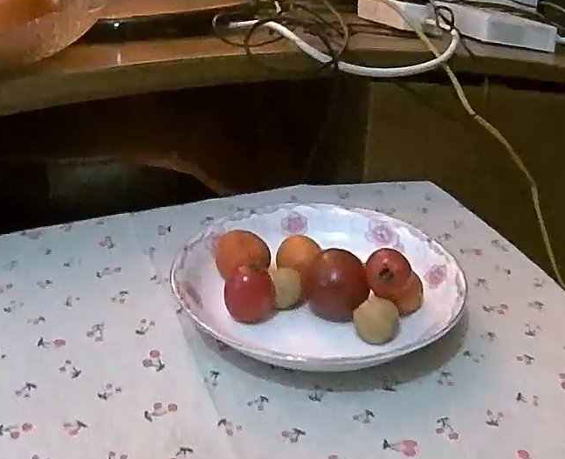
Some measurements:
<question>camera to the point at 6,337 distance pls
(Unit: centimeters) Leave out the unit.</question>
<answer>38.3</answer>
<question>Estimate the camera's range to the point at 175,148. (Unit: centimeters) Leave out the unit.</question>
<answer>57.5</answer>
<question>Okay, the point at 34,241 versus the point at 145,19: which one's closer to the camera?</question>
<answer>point at 34,241</answer>
